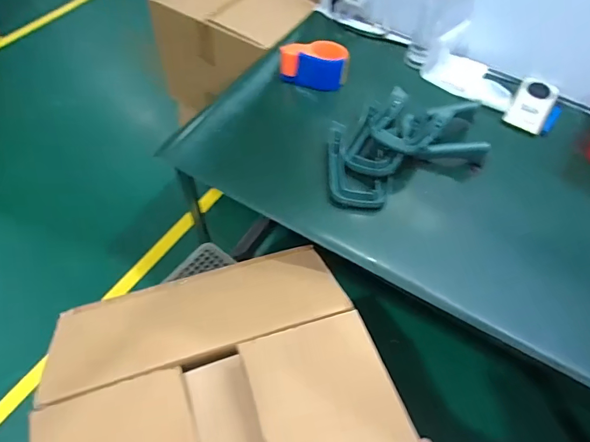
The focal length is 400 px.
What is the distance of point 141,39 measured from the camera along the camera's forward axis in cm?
201.1

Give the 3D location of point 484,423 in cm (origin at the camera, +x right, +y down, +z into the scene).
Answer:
(61.2, 65.5, 128.9)

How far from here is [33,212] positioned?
1.803m

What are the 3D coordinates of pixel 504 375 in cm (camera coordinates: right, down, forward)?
(67.0, 49.4, 127.8)

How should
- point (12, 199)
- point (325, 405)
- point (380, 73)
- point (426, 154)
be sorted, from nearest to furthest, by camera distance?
point (325, 405) → point (426, 154) → point (380, 73) → point (12, 199)

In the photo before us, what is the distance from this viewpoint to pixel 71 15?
1.959 metres

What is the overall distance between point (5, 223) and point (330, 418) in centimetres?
180.0

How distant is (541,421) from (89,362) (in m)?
1.320

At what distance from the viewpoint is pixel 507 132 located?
85.9 centimetres

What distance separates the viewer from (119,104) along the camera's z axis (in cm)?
199.5

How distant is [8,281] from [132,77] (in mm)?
1108

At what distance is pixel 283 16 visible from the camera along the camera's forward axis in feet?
3.474

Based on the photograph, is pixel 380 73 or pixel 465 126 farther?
pixel 380 73

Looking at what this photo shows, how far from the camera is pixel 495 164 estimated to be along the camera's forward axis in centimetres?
87.2

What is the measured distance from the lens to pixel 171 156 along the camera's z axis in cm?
80.0

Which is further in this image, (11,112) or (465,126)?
(11,112)

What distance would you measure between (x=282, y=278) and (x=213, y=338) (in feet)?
0.547

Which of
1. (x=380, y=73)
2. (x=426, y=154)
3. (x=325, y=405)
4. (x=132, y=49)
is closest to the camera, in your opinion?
(x=325, y=405)

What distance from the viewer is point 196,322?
0.699 meters

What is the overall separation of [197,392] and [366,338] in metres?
0.264

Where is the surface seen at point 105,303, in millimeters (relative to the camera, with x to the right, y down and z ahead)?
(-323, 141, 680)

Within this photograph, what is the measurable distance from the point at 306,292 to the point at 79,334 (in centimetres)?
38.5
